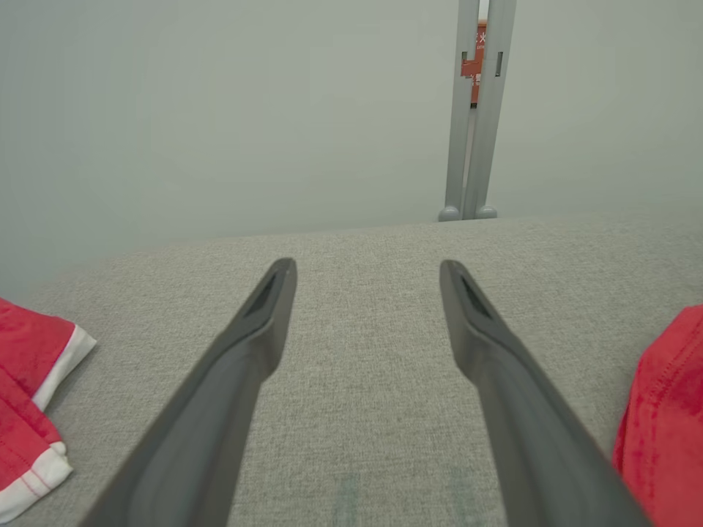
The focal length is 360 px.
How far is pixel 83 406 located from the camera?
0.672 ft

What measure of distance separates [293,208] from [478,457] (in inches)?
22.02

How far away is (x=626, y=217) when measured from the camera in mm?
351

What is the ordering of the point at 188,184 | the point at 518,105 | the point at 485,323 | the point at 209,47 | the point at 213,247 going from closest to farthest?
1. the point at 485,323
2. the point at 213,247
3. the point at 209,47
4. the point at 518,105
5. the point at 188,184

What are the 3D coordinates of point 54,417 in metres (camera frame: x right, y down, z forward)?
(-0.168, 0.087, 0.200)

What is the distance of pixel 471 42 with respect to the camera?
518 mm

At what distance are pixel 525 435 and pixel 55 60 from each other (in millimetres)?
740

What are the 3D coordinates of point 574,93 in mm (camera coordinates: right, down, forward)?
(357, -273, 552)

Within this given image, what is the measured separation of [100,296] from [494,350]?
12.87 inches

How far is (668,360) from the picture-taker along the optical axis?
17.8 centimetres

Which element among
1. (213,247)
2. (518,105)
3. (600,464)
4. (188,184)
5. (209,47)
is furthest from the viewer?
(188,184)

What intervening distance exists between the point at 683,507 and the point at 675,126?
69.7 centimetres

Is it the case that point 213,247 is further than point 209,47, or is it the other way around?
point 209,47

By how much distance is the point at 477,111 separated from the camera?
22.58 inches

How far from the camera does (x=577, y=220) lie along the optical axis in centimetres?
34.8

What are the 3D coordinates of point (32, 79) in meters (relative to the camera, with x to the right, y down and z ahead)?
(-0.494, -0.285, 0.526)

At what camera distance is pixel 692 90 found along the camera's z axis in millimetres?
547

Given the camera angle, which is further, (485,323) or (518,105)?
(518,105)

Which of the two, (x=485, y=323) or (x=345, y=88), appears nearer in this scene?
(x=485, y=323)

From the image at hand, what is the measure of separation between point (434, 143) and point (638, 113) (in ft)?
1.125

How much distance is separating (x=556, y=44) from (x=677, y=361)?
52.9 cm

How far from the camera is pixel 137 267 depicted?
13.13 inches

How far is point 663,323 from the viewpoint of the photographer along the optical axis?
0.219 m
